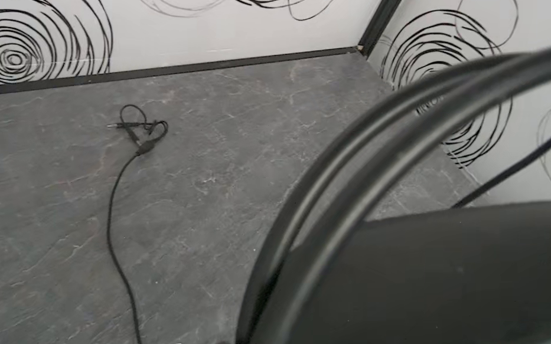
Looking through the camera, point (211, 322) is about 48.4 centimeters away.
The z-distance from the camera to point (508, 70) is 7.1 centimeters.
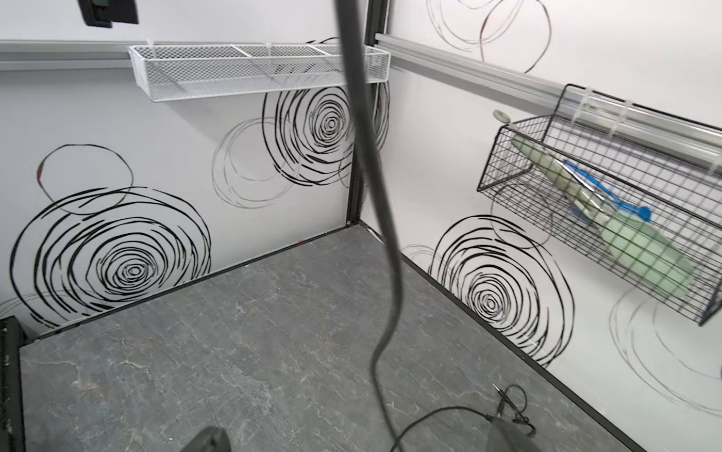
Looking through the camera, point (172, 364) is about 54.4 centimeters away.
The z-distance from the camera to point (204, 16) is 56.7 centimeters.
